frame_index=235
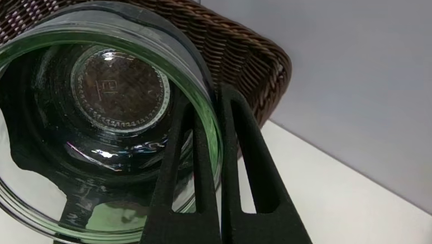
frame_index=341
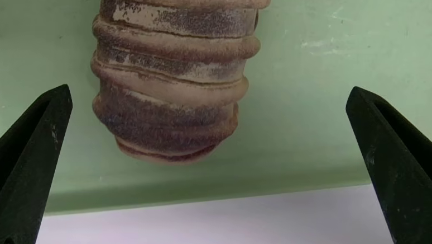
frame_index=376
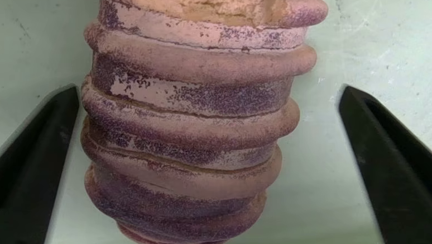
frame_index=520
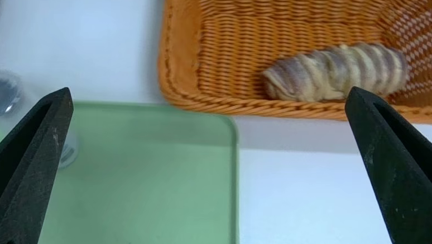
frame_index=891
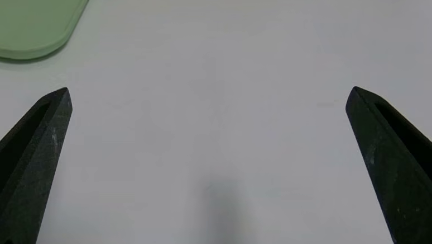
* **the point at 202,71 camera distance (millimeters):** 276
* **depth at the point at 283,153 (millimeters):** 241
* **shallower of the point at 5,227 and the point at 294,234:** point at 5,227
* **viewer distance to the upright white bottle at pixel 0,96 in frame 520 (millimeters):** 255
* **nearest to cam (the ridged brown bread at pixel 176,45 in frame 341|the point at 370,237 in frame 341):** ridged brown bread at pixel 176,45 in frame 341
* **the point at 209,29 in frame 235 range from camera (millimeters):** 341
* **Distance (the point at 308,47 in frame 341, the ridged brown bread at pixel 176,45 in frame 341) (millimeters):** 77
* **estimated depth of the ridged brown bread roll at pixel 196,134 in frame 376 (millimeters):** 98
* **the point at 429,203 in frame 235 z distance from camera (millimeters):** 363
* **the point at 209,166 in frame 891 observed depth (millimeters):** 220
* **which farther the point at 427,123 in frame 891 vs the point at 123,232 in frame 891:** point at 427,123 in frame 891
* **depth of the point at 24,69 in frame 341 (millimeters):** 172
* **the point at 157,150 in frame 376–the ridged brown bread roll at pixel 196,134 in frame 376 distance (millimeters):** 13
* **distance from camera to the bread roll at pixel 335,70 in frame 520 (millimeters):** 388
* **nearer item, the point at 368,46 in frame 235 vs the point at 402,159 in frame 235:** point at 368,46 in frame 235
